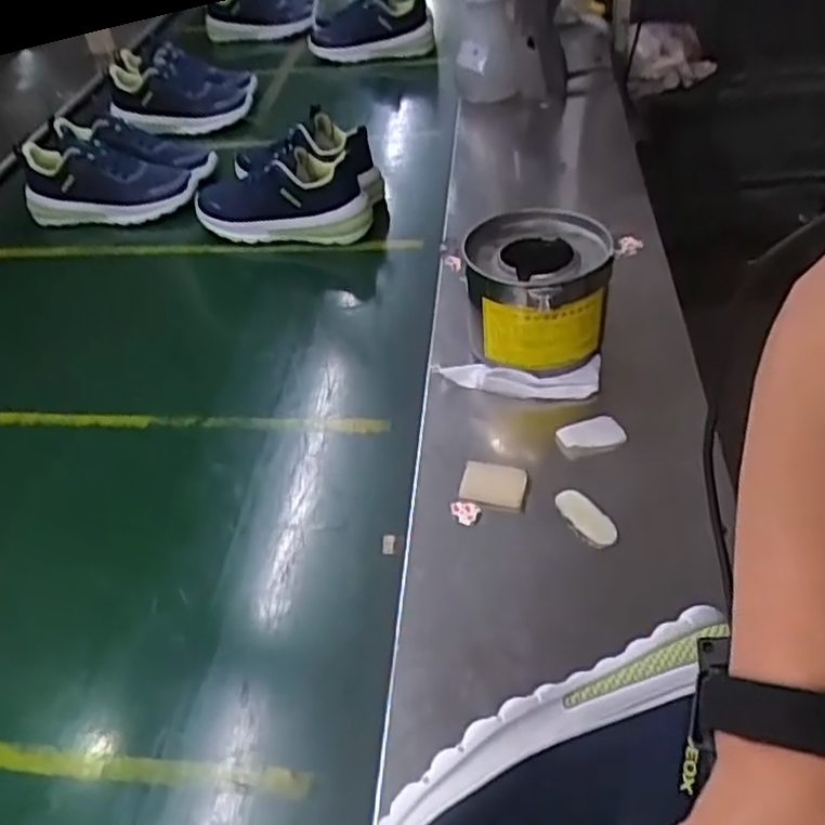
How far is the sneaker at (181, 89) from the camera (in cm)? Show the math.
Edge pixels: (110, 87), (253, 101)
Actual size across the view: about 26.0 cm
Size in the image = sqrt((253 - 110)^2 + (101 - 87)^2) = 144 px
Focal length: about 760 px
Distance from the camera = focal length * actual size / size in the image = 760 * 26.0 / 144 = 137.2 cm
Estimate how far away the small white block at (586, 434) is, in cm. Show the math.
Edge pixels: (558, 447), (623, 428)
Actual size across the view: about 6.1 cm
Size in the image = sqrt((623 - 558)^2 + (447 - 428)^2) = 68 px
Distance from the camera = focal length * actual size / size in the image = 760 * 6.1 / 68 = 68.2 cm
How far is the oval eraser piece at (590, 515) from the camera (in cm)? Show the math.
Edge pixels: (559, 492), (614, 544)
Actual size across the view: about 6.2 cm
Size in the image = sqrt((614 - 559)^2 + (544 - 492)^2) = 76 px
Distance from the camera = focal length * actual size / size in the image = 760 * 6.2 / 76 = 62.0 cm
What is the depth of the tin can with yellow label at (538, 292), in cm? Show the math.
Edge pixels: (539, 208), (539, 376)
Actual size across the view: about 16.5 cm
Size in the image = 376 - 208 = 168 px
Distance from the camera = focal length * actual size / size in the image = 760 * 16.5 / 168 = 74.6 cm
